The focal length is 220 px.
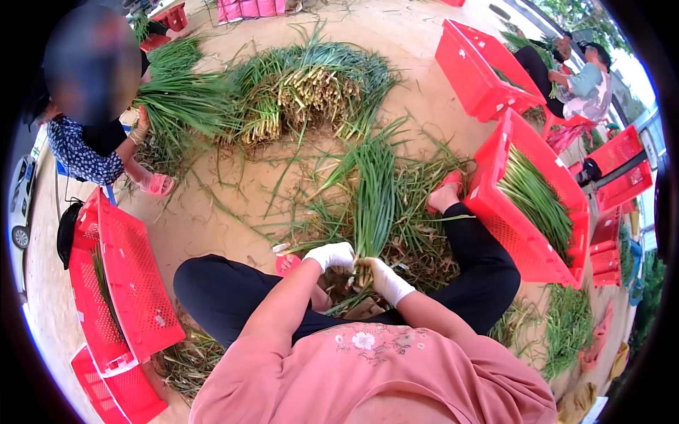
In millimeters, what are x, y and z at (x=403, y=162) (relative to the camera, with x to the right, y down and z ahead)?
(239, -183, 794)

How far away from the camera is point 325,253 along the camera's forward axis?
0.460m

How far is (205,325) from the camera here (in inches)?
13.80

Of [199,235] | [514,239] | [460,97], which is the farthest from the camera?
[460,97]

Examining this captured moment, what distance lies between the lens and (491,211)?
1.715ft

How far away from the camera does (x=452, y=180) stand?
721 millimetres

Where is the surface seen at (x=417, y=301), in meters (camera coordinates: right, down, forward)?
(0.163, 0.192, 0.410)

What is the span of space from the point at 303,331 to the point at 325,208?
0.431 meters

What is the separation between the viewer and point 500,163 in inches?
18.80

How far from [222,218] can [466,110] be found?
1.231 metres

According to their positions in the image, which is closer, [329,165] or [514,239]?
[514,239]

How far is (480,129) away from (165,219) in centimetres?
155.0

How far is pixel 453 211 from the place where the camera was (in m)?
0.604

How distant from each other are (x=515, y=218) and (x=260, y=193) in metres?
0.820

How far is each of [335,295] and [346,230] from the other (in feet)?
0.698

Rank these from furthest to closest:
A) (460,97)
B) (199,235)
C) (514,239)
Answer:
(460,97), (199,235), (514,239)

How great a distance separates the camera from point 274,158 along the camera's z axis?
776 mm

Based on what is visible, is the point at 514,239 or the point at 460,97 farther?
the point at 460,97

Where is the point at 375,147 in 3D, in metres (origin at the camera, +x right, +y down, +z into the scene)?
(0.132, -0.238, 0.789)

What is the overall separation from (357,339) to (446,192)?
60.7 cm

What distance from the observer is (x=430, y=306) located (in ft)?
1.256

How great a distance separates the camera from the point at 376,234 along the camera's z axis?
0.604 meters

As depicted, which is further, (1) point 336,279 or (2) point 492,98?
(2) point 492,98
